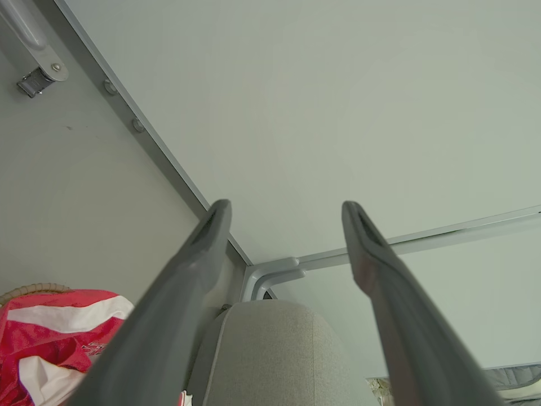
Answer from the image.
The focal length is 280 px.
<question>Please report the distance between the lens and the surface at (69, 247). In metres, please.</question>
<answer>0.499 metres</answer>
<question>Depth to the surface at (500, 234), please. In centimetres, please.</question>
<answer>74.5 centimetres</answer>
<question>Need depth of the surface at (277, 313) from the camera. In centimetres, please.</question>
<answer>64.3 centimetres</answer>
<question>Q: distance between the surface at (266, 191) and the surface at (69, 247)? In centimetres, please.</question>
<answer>44.6 centimetres</answer>
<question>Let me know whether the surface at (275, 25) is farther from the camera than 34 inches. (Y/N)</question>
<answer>N</answer>
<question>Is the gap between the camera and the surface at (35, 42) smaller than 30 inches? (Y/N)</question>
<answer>Y</answer>
